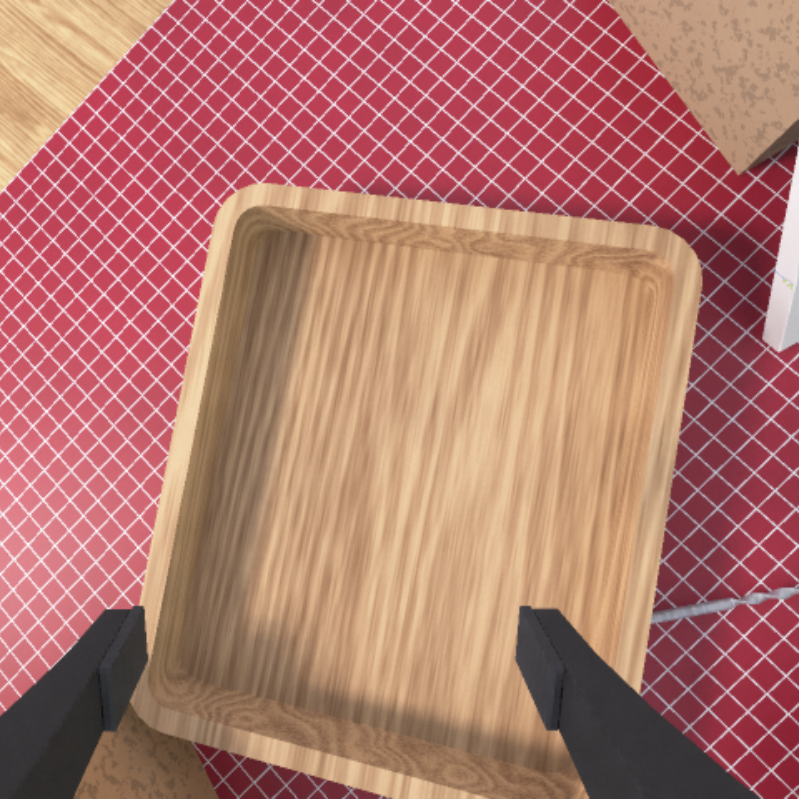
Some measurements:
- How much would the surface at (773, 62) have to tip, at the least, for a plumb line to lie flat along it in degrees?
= 0
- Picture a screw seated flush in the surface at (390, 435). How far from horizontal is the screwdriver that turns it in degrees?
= 90
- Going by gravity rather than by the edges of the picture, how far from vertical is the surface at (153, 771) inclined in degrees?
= 0
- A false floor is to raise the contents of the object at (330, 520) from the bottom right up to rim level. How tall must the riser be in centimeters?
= 2.6
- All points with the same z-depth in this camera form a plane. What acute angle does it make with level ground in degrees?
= 6
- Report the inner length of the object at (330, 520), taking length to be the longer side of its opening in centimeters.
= 16.7
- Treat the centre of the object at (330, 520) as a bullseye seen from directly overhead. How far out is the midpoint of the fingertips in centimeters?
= 2.0
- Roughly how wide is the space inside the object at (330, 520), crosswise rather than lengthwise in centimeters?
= 13.9
